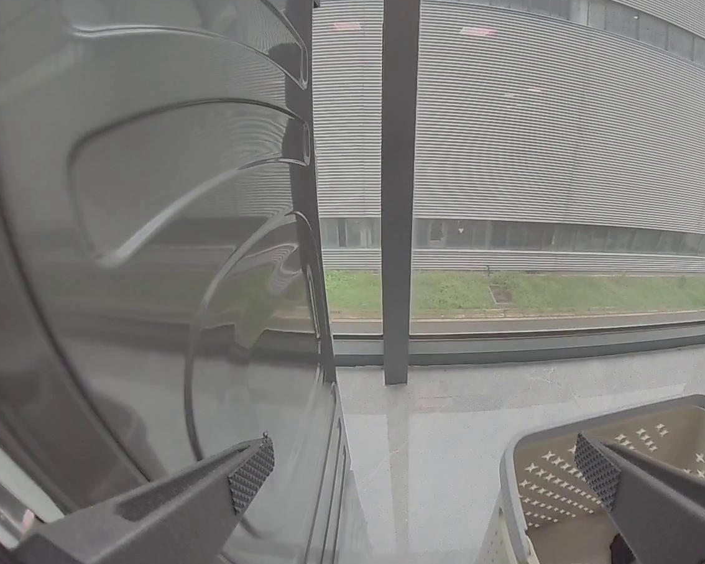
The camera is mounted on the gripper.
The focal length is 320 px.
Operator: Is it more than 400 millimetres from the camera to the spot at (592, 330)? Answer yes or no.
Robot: yes
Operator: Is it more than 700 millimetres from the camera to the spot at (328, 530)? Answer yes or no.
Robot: no
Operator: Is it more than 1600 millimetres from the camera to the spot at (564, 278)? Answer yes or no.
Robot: no
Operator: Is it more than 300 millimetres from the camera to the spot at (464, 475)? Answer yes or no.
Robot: yes
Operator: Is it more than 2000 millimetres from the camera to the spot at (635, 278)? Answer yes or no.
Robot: no
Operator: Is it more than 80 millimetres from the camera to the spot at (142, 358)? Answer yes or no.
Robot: yes
